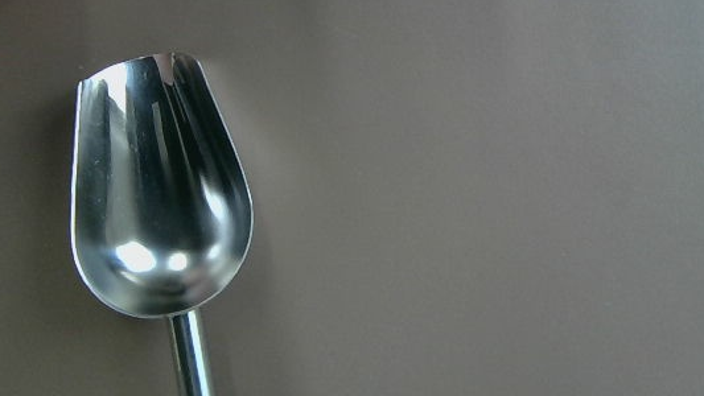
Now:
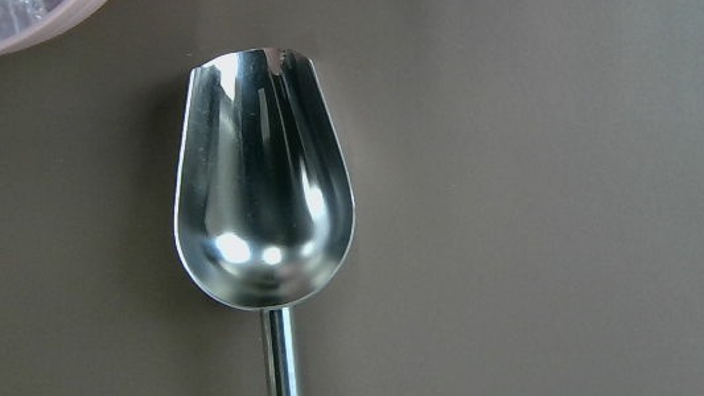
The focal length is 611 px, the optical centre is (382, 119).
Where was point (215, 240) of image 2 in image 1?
[116, 251]
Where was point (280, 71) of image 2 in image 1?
[172, 77]
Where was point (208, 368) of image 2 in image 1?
[129, 381]
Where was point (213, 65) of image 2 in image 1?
[101, 76]
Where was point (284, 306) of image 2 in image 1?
[189, 311]
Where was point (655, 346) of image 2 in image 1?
[573, 313]
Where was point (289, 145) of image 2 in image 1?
[186, 150]
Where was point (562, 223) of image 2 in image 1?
[470, 202]
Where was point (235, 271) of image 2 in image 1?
[138, 280]
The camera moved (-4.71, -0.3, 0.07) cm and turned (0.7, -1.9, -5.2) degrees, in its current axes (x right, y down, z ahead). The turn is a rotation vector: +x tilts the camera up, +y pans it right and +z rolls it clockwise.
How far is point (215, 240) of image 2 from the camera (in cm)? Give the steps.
Match in image 1: (116, 251)
Lens distortion: small
With the camera's turn undone = (116, 251) rotated by (-0.7, 1.9, 5.2) degrees = (128, 233)
Shift in x = 128 - 215 = -87 px
Pixels from centre = 128 - 382 = -254 px
Depth = (focal length × move right - pixels from centre × move ahead) / shift = (611 × (-4.71) - (-254) × 0.07) / (-87) = (-2877.81 - (-17.78)) / (-87) = -2860.03 / (-87) = 32.9 cm
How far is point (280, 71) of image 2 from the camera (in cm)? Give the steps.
Match in image 1: (172, 77)
Lens distortion: small
With the camera's turn undone = (172, 77) rotated by (-0.7, 1.9, 5.2) degrees = (199, 67)
Shift in x = 199 - 280 = -81 px
Pixels from centre = 199 - 382 = -183 px
Depth = (focal length × move right - pixels from centre × move ahead) / shift = (611 × (-4.71) - (-183) × 0.07) / (-81) = (-2877.81 - (-12.81)) / (-81) = -2865 / (-81) = 35.4 cm
